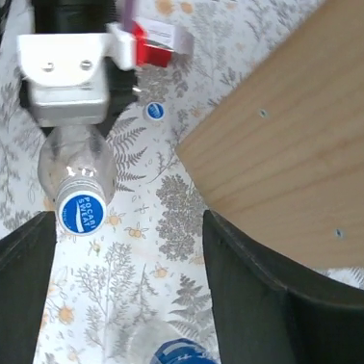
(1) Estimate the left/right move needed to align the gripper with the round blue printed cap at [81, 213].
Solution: 0.029m to the left
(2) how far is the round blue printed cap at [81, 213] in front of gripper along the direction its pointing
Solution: 0.044m
